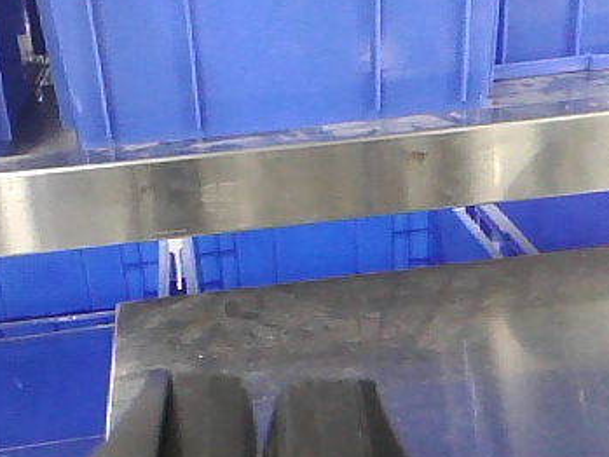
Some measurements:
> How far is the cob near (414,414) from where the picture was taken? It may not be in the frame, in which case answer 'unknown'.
unknown
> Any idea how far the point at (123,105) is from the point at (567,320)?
~33.5 cm
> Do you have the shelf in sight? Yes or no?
Yes
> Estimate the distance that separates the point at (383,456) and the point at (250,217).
~49.8 cm
